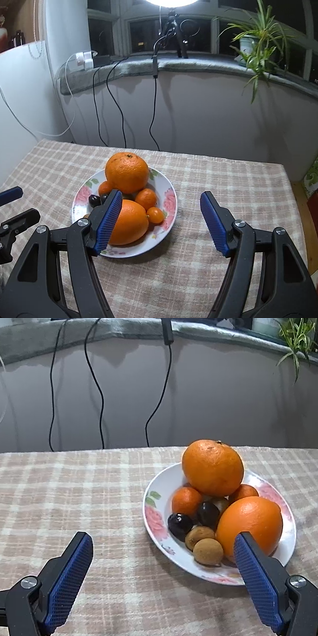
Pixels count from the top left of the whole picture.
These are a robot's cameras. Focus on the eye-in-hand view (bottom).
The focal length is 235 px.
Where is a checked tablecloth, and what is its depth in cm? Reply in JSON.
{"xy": [16, 517], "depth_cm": 23.8}
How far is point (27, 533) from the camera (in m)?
0.225
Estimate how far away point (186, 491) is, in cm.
25.3
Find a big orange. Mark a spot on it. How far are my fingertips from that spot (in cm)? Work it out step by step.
Where the fingertips would meet: at (163, 534), depth ~ 13.1 cm
Big orange: at (212, 467), depth ~ 23.7 cm
Ahead = object depth - fingertip depth = 23.7 - 13.1 = 10.6 cm
Right of the fingertips ~ 5.1 cm
Down from the fingertips ~ -4.1 cm
Total distance = sqrt(ahead**2 + right**2 + down**2) = sqrt(10.6**2 + 5.1**2 + (-4.1)**2) = 12.5 cm
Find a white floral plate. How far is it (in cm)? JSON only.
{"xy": [288, 536], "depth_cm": 23.0}
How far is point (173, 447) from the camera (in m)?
0.392
